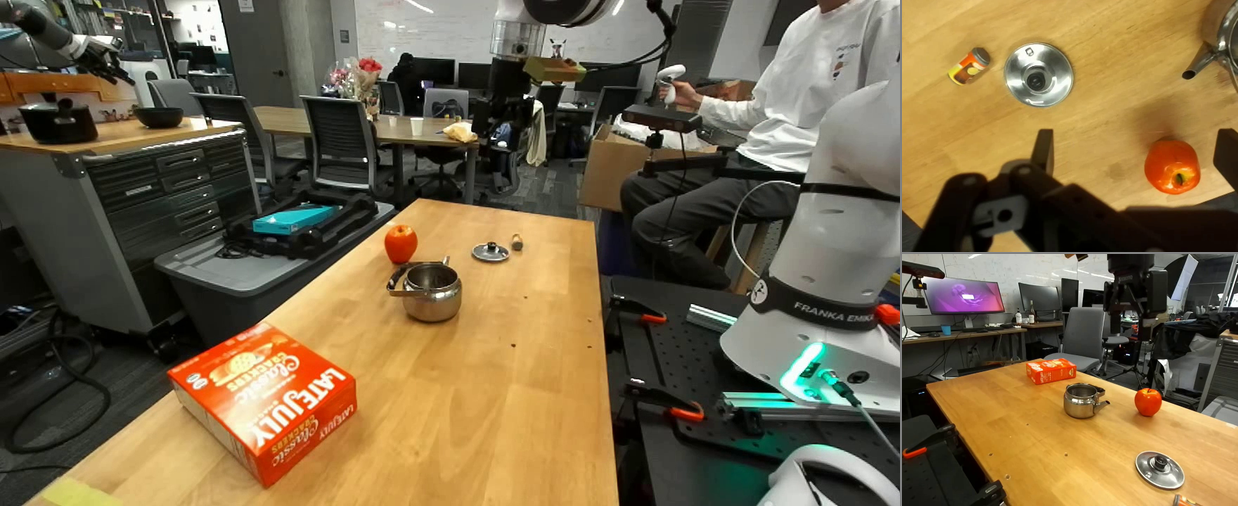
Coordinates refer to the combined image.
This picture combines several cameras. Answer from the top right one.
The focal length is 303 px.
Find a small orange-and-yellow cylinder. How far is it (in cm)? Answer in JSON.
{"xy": [969, 66], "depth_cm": 39.5}
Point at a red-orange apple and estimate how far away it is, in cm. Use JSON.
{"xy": [1172, 167], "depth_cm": 40.3}
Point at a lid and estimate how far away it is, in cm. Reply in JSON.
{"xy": [1038, 74], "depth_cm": 40.0}
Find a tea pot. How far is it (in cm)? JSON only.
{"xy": [1227, 19], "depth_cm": 33.2}
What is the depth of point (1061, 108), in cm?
45.4
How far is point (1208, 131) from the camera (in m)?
0.469
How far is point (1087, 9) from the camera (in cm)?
39.1
